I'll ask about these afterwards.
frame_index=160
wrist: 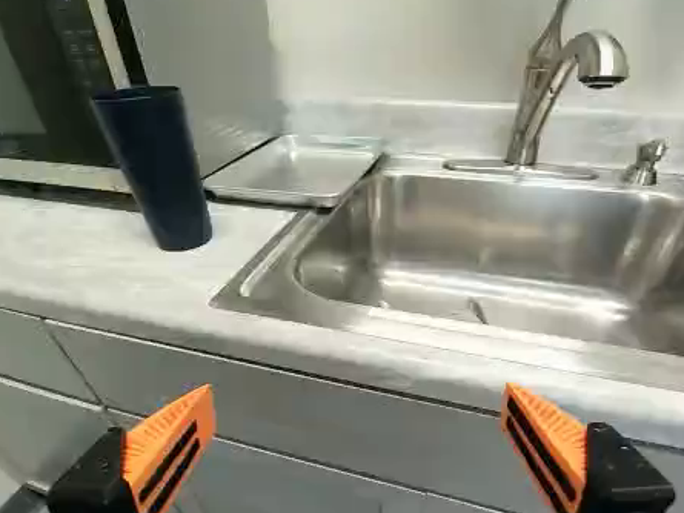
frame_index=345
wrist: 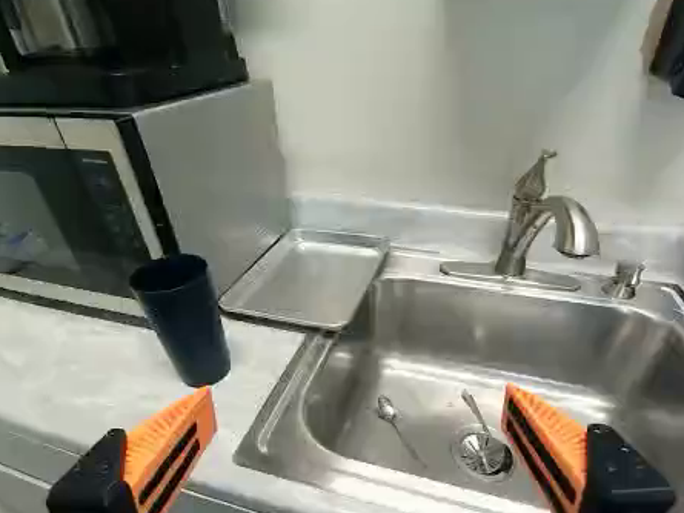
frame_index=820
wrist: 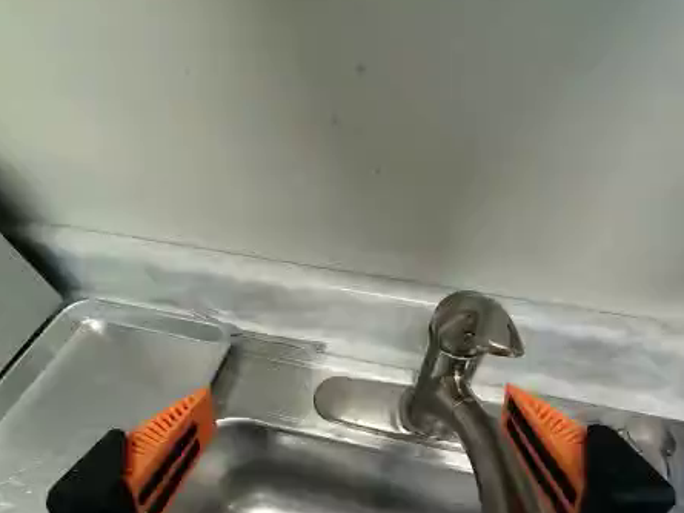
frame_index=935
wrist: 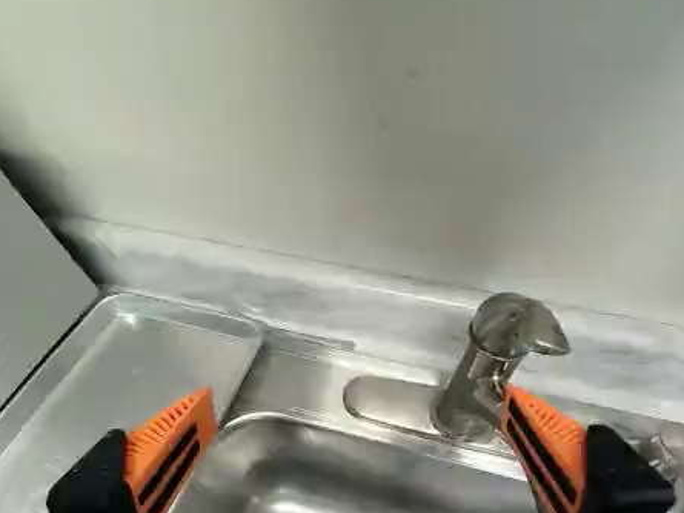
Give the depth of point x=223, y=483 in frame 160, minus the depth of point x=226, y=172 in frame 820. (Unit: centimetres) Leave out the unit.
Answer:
18.4
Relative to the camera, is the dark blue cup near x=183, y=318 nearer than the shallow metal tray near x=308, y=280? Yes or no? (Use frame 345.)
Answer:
yes
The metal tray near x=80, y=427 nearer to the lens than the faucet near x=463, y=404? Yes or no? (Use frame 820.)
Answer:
no
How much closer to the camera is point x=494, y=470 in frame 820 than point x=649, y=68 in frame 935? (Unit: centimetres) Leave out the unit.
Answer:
6.4
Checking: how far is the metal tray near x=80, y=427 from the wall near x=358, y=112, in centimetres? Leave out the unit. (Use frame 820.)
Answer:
43.4
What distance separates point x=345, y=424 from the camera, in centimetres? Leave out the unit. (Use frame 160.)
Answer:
35.5
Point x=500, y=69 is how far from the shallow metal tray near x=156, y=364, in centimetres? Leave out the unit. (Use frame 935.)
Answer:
46.6
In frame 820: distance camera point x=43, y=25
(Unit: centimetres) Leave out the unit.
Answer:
30.9
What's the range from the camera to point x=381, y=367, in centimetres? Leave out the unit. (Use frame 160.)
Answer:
30.2
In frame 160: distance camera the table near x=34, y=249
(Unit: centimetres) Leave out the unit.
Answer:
48.7
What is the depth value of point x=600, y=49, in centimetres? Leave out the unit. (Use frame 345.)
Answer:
61.3
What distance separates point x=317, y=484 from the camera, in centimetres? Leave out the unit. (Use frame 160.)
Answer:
44.9
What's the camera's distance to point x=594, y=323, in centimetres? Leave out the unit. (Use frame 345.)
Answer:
63.9
